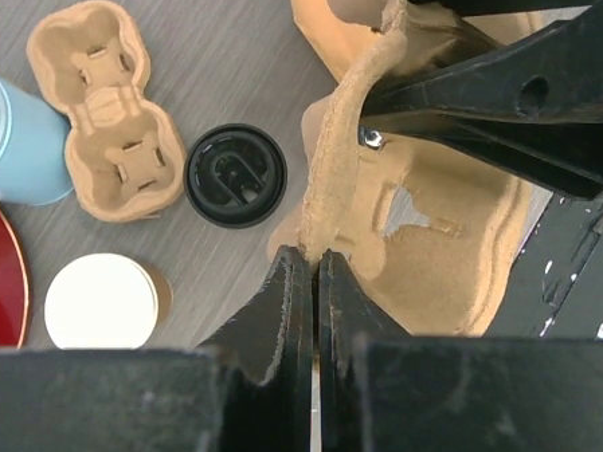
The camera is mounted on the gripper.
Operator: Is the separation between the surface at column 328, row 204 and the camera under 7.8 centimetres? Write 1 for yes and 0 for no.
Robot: 0
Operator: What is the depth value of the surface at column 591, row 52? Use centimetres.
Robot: 8.6
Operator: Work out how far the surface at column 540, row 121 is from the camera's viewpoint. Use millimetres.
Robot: 108
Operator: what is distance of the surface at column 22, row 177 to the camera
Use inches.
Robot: 18.2
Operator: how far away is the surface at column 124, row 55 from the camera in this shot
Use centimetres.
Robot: 51.5
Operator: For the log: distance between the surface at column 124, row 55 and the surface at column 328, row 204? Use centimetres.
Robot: 45.3
